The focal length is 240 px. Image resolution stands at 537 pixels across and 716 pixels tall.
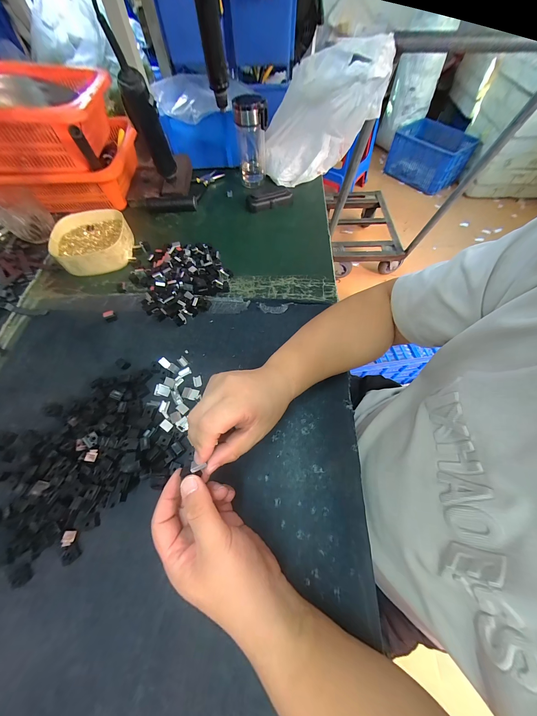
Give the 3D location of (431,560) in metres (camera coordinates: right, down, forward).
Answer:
(0.157, 0.194, 0.235)

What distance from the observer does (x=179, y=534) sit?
0.22 m

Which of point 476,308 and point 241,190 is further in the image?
point 241,190

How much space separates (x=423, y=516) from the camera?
25.1cm

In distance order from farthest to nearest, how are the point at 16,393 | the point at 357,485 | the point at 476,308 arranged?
the point at 16,393 → the point at 357,485 → the point at 476,308

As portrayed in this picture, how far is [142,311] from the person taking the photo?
440 mm

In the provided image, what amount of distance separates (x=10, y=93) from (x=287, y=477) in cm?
96.7

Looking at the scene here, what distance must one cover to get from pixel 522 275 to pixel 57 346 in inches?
23.84

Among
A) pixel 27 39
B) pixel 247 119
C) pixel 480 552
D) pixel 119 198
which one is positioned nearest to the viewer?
pixel 480 552

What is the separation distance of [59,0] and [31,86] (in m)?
0.32

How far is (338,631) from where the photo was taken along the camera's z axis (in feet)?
0.72

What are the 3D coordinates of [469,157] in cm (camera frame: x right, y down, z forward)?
(146.8, -147.1, 178.9)

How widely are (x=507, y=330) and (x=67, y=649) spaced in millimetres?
522

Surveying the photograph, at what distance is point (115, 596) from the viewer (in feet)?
0.86

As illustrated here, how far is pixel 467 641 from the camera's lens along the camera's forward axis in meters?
0.21

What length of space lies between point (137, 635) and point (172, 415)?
0.22 m

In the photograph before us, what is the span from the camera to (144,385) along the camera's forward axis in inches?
14.74

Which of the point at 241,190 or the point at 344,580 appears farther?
the point at 241,190

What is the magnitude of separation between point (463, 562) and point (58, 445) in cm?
45.4

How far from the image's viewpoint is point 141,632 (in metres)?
0.25

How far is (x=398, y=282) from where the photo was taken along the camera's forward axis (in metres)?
0.33

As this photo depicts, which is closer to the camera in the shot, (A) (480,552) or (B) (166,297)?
(A) (480,552)

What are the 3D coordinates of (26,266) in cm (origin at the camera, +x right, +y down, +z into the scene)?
(-49.0, -18.4, 49.5)
